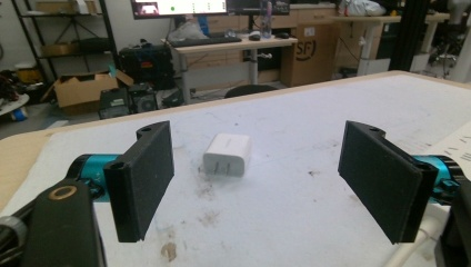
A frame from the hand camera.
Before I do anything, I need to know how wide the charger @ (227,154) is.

Probably around 4.7 centimetres.

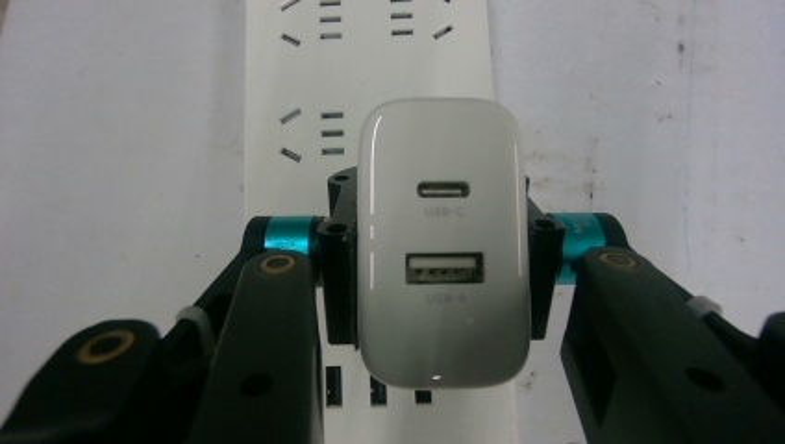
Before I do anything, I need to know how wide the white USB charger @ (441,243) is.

Probably around 3.4 centimetres.

